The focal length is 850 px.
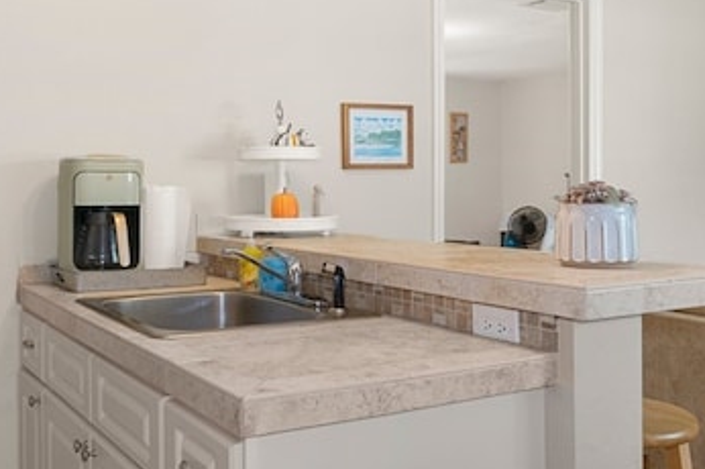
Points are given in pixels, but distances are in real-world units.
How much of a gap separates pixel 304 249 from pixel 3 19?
50.6 inches

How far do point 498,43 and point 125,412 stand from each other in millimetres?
5432

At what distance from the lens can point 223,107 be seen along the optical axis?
3.16m

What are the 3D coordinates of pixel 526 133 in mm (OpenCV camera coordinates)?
(1661, -976, 8305)

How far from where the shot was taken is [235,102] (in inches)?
125

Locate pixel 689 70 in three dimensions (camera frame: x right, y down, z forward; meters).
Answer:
(1.77, -0.87, 4.62)

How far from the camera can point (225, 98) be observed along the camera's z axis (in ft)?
10.4

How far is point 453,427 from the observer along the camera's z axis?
62.9 inches

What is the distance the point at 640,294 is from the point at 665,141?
3136 mm

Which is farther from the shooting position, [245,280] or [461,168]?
[461,168]

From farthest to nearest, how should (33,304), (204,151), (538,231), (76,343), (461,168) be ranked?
(461,168) → (538,231) → (204,151) → (33,304) → (76,343)

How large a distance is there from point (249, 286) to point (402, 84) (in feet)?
4.54

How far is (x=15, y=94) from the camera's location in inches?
108

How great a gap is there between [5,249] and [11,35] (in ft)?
2.34

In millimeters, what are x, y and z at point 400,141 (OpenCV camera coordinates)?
(199, -394, 3615)

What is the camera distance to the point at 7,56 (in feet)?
8.91

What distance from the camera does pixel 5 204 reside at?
8.98 feet

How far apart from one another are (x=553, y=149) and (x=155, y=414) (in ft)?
22.8

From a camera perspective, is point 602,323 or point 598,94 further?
point 598,94

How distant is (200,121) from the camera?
122 inches

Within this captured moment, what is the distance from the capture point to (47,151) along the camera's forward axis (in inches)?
110

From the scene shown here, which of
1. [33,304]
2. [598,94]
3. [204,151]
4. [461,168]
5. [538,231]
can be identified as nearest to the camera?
[33,304]

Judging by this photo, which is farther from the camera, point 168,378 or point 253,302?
point 253,302
